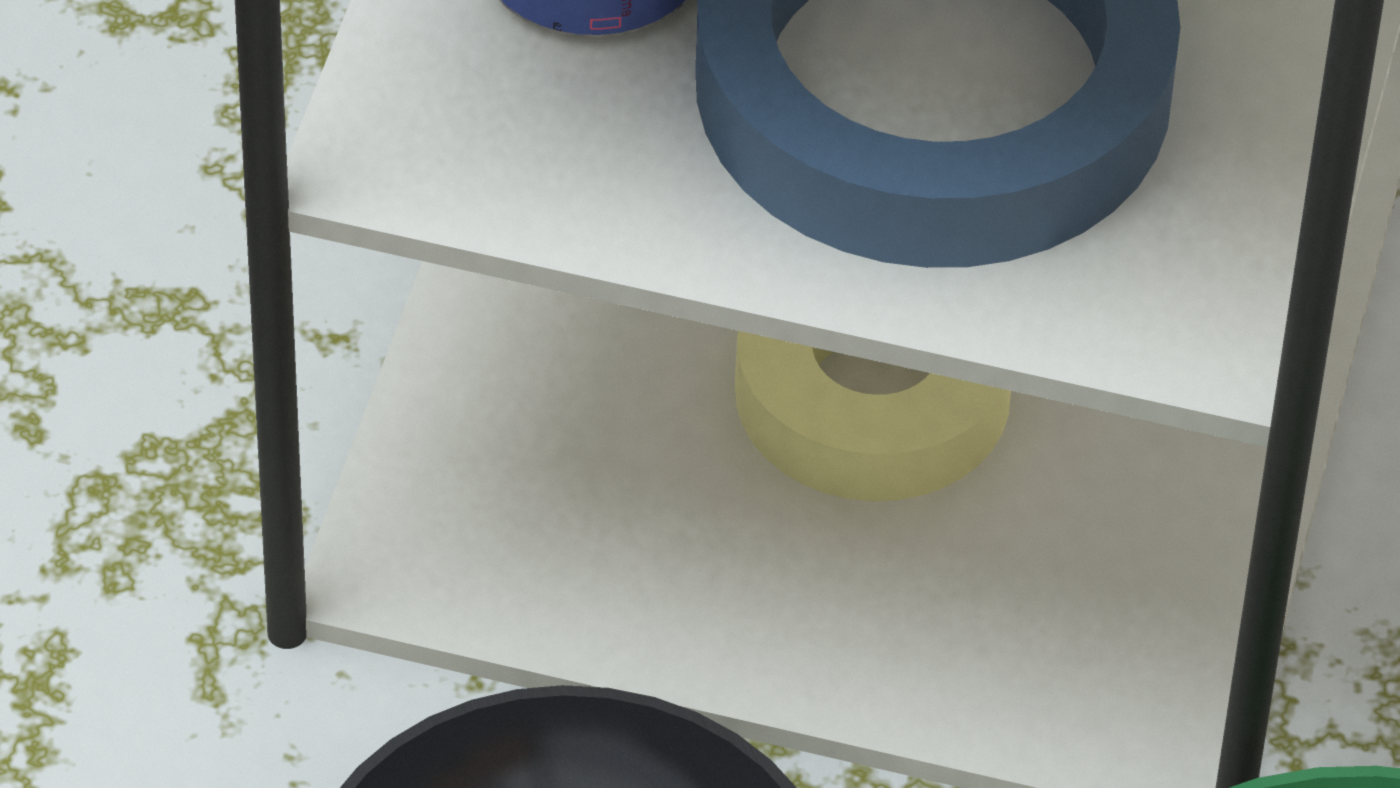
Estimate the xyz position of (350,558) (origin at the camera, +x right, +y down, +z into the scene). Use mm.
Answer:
(-86, 40, 1545)

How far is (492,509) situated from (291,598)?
62 millimetres

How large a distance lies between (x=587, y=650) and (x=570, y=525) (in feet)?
0.126

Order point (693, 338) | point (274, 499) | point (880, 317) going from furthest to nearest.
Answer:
1. point (693, 338)
2. point (274, 499)
3. point (880, 317)

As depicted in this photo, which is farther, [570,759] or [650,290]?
[570,759]

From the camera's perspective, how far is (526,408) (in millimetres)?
1576

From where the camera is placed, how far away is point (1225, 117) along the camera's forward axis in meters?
1.437

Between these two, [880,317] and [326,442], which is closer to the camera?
[880,317]

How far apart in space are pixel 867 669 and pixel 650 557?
0.062m

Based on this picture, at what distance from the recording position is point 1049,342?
1.394 m

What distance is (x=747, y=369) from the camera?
156.1 cm

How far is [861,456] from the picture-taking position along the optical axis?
1547mm

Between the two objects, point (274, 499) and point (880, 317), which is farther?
point (274, 499)

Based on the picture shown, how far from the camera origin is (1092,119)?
1.403 meters

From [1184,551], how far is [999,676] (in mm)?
61

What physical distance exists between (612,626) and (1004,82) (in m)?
0.182

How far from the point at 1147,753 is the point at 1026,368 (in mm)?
159

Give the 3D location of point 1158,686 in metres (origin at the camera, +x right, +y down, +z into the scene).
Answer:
(0.111, 0.071, 1.527)

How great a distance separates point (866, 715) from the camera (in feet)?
4.985

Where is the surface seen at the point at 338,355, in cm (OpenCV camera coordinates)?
(-9.2, -1.0, 159.4)

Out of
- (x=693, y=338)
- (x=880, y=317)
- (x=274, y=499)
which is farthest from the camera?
(x=693, y=338)

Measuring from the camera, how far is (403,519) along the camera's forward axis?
1.553m

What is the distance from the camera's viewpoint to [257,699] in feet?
5.010
